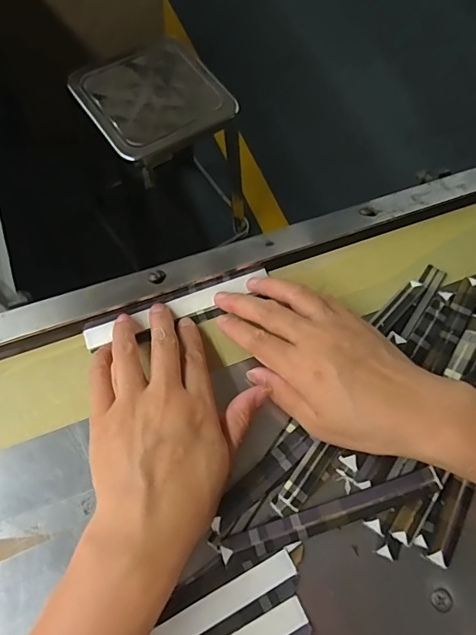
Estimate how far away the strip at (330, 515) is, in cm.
28.3
